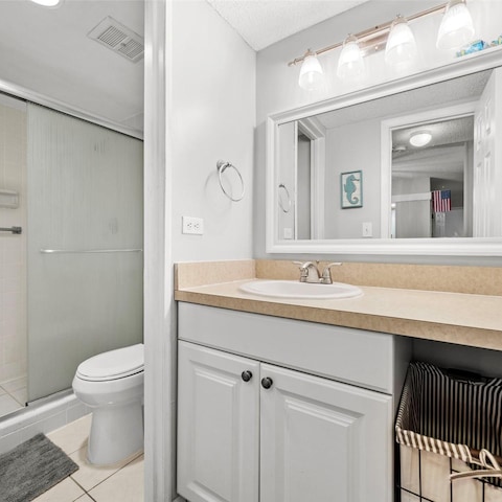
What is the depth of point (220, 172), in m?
1.47
